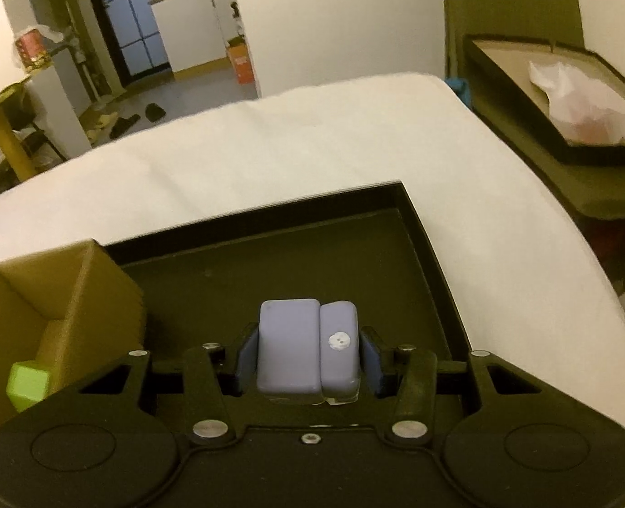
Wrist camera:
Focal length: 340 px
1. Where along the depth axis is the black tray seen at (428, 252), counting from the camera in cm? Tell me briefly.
25cm, roughly.
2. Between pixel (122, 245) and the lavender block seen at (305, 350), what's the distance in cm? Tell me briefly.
Around 27cm.
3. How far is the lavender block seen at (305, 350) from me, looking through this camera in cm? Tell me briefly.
Looks like 12cm.
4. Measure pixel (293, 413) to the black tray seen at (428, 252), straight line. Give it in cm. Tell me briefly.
15cm or so.
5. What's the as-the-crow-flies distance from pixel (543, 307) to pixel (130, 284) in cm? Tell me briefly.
Around 34cm, point to point.
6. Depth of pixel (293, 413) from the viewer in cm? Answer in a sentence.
It's 19cm away.
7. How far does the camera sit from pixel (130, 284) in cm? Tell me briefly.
About 25cm.
